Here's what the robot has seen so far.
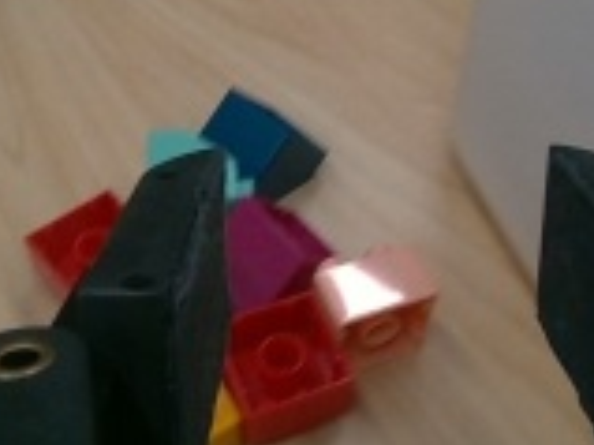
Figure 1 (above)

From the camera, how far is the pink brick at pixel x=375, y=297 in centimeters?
approximately 23.4 centimetres
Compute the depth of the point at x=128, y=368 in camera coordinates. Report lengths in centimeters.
approximately 7.3 centimetres
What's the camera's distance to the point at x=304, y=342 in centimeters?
approximately 24.2 centimetres
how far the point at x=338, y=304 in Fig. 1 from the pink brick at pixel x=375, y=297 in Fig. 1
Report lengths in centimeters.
approximately 1.1 centimetres
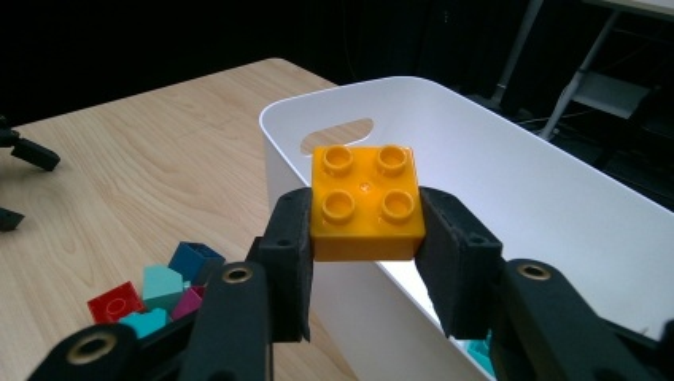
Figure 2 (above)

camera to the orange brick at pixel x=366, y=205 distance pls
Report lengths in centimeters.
approximately 9.8 centimetres
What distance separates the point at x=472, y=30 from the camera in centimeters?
approximately 184.3 centimetres
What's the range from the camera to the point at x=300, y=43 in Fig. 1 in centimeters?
approximately 35.4 centimetres
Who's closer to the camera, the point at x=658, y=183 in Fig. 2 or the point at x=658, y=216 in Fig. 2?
the point at x=658, y=216 in Fig. 2
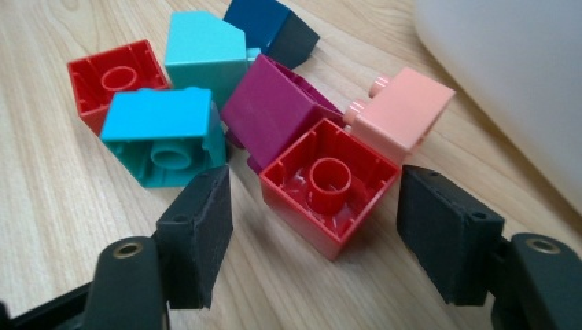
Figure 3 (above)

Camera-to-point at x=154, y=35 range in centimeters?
approximately 16.0 centimetres
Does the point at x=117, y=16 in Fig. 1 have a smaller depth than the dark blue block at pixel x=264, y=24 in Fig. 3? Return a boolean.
false
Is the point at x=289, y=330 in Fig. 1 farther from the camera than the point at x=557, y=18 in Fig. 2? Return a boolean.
false
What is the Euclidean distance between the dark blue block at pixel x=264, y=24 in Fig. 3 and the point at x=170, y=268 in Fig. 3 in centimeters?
approximately 10.2 centimetres
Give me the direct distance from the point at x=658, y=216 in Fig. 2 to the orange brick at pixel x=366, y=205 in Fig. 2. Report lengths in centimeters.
approximately 22.4 centimetres
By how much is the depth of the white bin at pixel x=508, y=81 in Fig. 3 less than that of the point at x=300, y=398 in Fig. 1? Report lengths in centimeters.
11.7 centimetres
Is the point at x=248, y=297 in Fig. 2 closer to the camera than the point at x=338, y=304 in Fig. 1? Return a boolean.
true
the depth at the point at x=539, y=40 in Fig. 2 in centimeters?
approximately 178.4 centimetres
